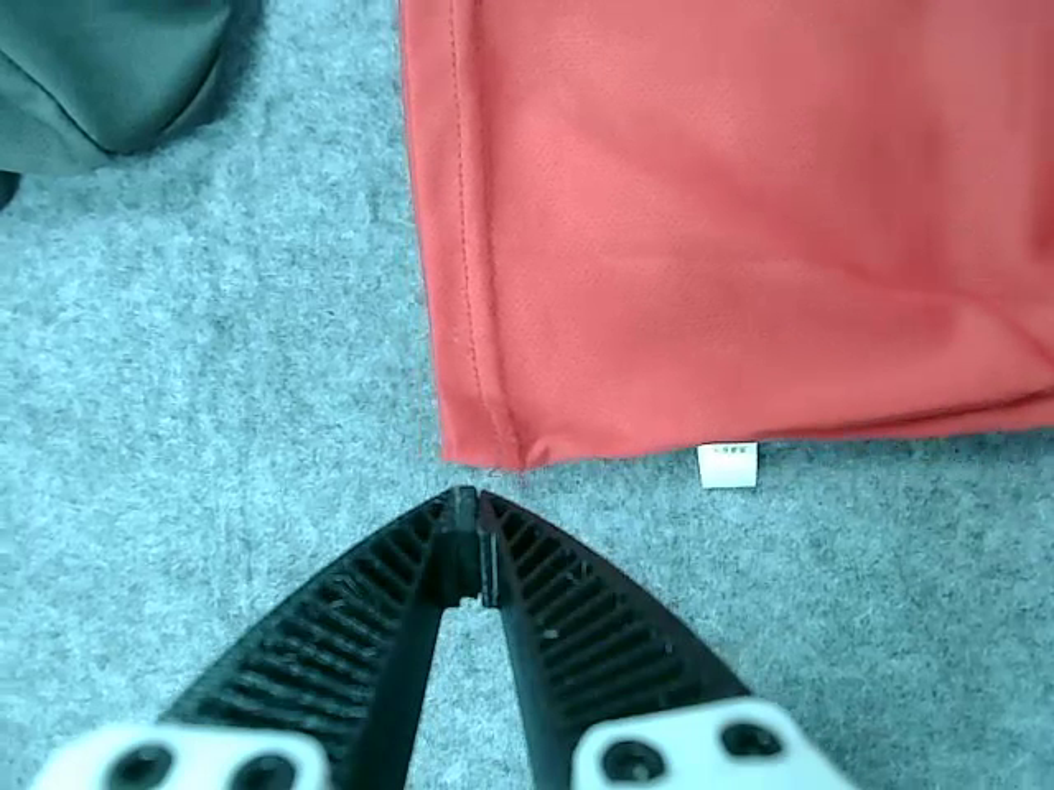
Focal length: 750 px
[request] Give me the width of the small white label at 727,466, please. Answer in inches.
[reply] 0.6in.
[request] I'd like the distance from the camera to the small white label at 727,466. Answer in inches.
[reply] 8.0in.
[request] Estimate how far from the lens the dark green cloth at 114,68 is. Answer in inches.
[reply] 7.0in.
